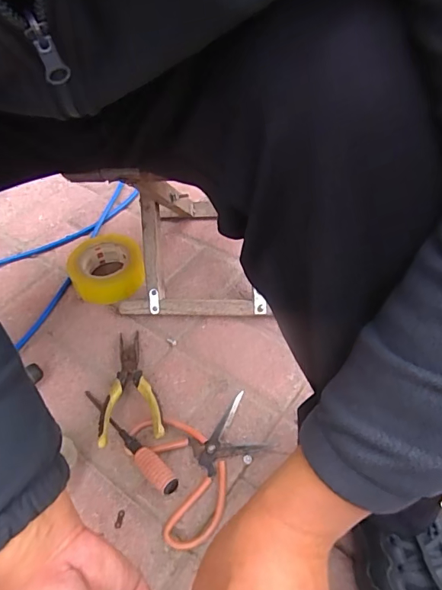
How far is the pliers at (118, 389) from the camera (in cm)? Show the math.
Opposite edges: (137, 332), (155, 438)
Real size parallel to the image plane ≈ 15.7 cm
Size in the image = √((155 - 137)² + (438 - 332)²) = 108 px
Focal length ≈ 430 px
Distance from the camera = focal length × real size / size in the image = 430 × 15.7 / 108 = 62.5 cm
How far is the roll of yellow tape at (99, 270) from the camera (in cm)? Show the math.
Opposite edges: (66, 268), (144, 268)
Real size parallel to the image plane ≈ 13.9 cm
Size in the image = 144 - 66 = 78 px
Distance from the camera = focal length × real size / size in the image = 430 × 13.9 / 78 = 76.6 cm
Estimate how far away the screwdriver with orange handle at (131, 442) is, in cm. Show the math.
Opposite edges: (86, 391), (174, 492)
Real size parallel to the image plane ≈ 17.9 cm
Size in the image = √((174 - 86)² + (492 - 391)²) = 134 px
Distance from the camera = focal length × real size / size in the image = 430 × 17.9 / 134 = 57.4 cm
